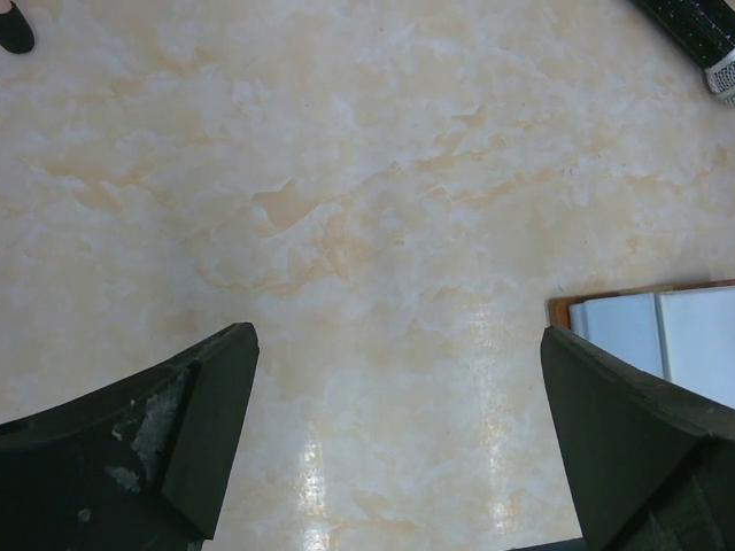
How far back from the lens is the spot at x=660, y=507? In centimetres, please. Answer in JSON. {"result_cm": 7.8}
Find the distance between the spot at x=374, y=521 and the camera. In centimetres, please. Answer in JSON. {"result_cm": 32.1}
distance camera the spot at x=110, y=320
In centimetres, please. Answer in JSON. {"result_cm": 30.7}
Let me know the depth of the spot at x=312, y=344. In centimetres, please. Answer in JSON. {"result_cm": 32.4}
